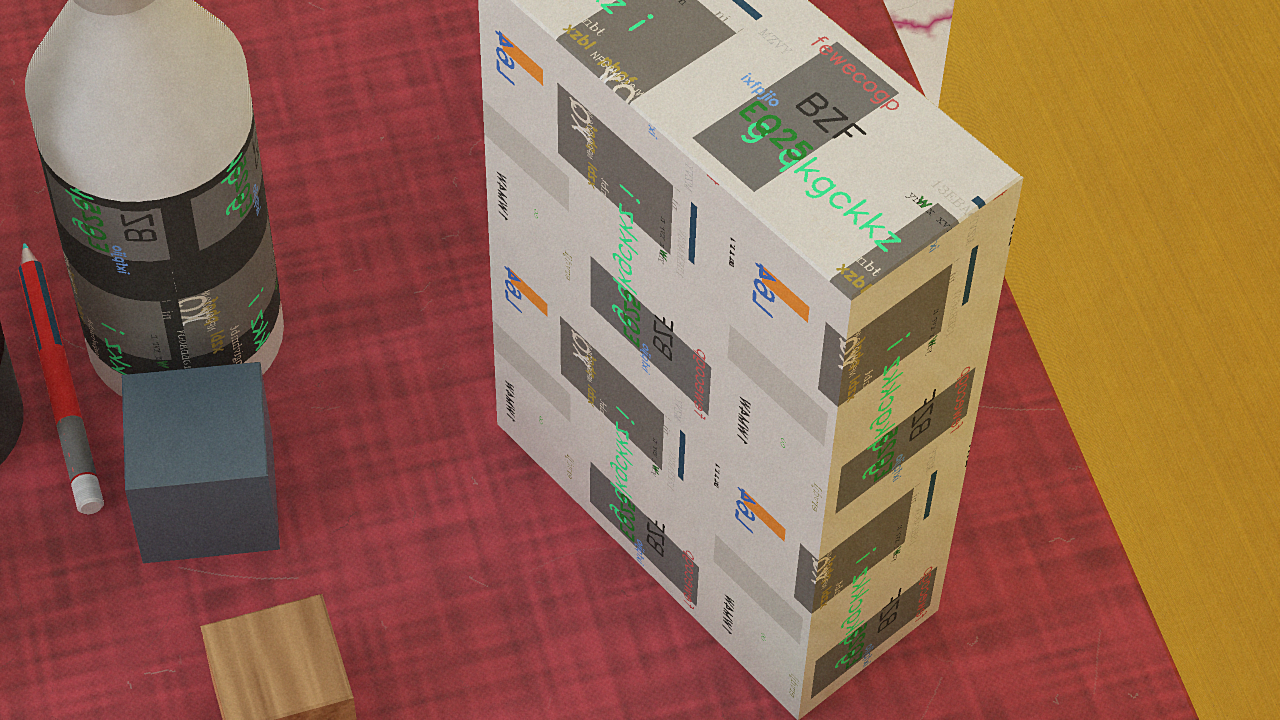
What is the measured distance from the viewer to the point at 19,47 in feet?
3.433

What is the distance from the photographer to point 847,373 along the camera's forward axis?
2.415 ft

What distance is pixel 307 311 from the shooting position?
0.977 m

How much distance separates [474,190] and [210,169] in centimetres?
16.3

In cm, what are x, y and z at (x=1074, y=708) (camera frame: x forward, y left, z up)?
(89.1, -13.7, -11.0)

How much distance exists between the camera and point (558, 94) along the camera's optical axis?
2.542 ft

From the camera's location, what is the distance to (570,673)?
0.895 metres

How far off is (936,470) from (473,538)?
173 millimetres

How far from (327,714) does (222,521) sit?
0.086m

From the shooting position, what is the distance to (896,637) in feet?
2.950

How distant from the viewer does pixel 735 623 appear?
0.882m

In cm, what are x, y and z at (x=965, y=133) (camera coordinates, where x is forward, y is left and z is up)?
(74.0, -8.5, 5.9)

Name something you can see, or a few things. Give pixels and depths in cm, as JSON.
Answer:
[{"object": "pen", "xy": [60, 384], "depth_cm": 94.7}]

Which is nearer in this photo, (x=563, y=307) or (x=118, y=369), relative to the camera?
(x=563, y=307)

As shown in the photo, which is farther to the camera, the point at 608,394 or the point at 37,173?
the point at 37,173

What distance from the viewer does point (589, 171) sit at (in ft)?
2.579

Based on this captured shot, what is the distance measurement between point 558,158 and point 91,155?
15.0 cm

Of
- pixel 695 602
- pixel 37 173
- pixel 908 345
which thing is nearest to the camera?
pixel 908 345
